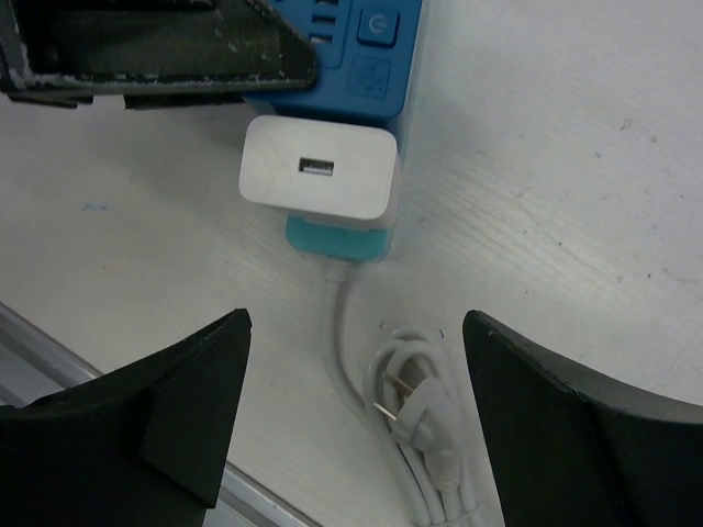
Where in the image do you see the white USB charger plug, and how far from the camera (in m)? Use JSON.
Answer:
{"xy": [317, 169], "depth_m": 0.149}

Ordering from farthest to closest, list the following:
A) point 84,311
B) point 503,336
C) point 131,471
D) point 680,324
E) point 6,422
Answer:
1. point 84,311
2. point 680,324
3. point 503,336
4. point 131,471
5. point 6,422

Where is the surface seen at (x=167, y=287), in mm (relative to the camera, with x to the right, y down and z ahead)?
(-112, 10, 249)

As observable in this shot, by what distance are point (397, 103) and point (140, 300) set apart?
7.62 inches

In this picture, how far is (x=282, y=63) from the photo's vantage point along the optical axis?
0.447ft

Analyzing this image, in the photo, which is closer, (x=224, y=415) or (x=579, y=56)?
(x=224, y=415)

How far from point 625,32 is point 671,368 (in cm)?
17.1

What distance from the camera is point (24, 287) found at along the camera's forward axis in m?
0.262

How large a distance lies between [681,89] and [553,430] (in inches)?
8.50

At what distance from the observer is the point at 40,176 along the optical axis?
260mm

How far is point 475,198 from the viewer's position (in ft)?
0.741

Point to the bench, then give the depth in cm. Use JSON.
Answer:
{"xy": [571, 165], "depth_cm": 21.9}

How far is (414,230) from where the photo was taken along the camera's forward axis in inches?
9.07

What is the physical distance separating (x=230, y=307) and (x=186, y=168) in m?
0.084

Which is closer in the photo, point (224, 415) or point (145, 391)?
point (145, 391)

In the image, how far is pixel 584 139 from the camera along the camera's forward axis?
0.716 feet

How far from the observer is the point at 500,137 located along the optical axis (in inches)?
8.81

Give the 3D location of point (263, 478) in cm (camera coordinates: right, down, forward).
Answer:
(-5.5, 11.8, 24.4)

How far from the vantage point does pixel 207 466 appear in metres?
0.109
